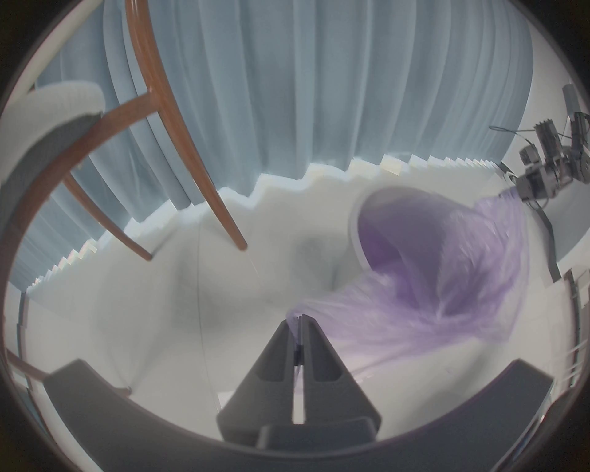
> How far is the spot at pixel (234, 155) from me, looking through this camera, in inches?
The camera is 15.6in from the spot at pixel (234, 155).
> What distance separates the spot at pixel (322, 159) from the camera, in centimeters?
The camera is 60.5cm from the spot at pixel (322, 159).
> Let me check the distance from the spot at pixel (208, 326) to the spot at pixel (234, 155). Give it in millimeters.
Roughly 444mm.
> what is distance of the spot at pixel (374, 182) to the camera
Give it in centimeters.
The camera is 61.0cm from the spot at pixel (374, 182).
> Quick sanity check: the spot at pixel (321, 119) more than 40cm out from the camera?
yes
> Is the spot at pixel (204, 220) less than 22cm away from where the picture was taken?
no
